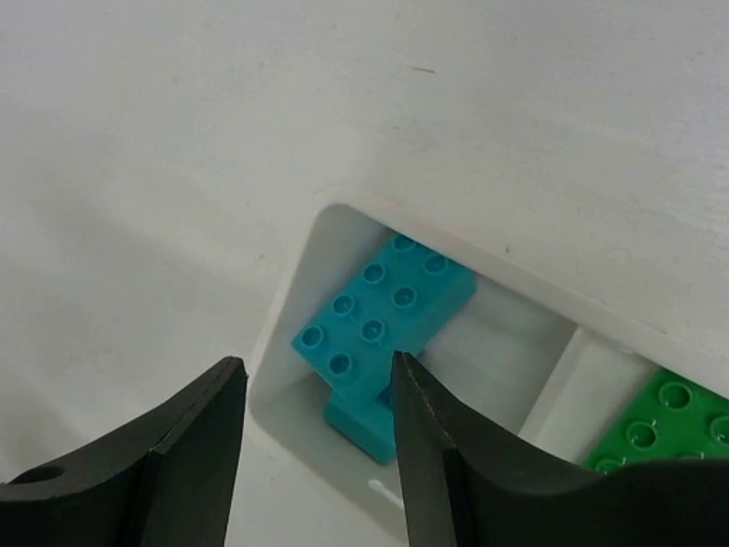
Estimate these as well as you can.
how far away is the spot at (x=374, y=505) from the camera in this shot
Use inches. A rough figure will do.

7 in

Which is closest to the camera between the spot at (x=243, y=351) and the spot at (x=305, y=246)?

the spot at (x=305, y=246)

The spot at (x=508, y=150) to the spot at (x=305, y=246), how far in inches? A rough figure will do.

3 in

